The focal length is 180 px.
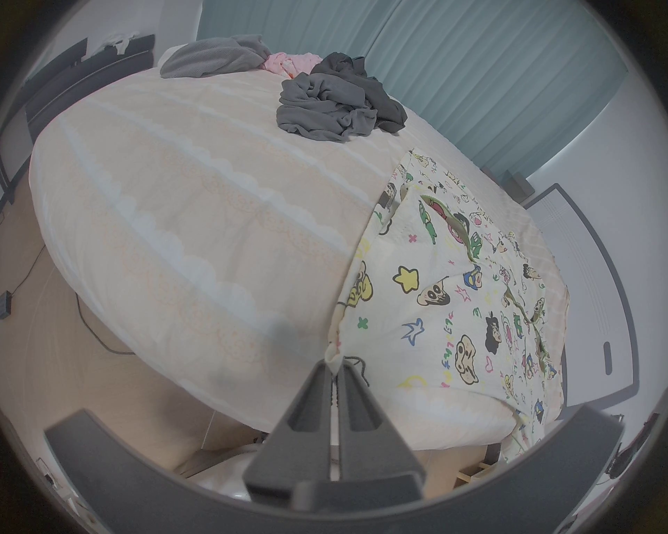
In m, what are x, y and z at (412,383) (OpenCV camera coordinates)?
(0.057, 0.085, 0.111)

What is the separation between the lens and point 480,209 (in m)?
0.349

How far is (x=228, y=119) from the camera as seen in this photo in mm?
158

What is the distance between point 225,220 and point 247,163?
67 mm

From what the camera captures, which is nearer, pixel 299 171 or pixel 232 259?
pixel 232 259

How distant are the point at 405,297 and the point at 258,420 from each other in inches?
4.80

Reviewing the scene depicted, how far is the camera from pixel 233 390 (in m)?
0.075

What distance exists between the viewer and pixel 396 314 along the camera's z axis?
120 millimetres

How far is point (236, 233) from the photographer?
10.8 cm

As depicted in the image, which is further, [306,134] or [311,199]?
[306,134]

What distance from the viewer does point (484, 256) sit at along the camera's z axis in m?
0.241

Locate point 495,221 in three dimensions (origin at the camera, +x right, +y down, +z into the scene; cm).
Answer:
(50.0, -14.0, 42.9)

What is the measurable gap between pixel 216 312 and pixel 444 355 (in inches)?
6.38

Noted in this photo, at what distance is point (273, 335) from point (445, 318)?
13.8 cm

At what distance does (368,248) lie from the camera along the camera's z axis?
13.0 centimetres

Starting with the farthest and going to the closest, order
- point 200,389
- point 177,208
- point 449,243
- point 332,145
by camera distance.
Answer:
point 332,145
point 449,243
point 177,208
point 200,389

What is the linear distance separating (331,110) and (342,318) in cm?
25.4

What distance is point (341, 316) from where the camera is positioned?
0.108m

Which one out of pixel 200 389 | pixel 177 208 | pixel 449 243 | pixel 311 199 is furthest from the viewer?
pixel 449 243

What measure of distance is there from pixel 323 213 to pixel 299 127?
0.463 feet

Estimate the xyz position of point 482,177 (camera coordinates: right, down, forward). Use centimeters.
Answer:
(83.6, -50.7, 76.7)

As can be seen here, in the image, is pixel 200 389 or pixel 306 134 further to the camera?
pixel 306 134

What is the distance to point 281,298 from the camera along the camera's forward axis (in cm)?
10.4
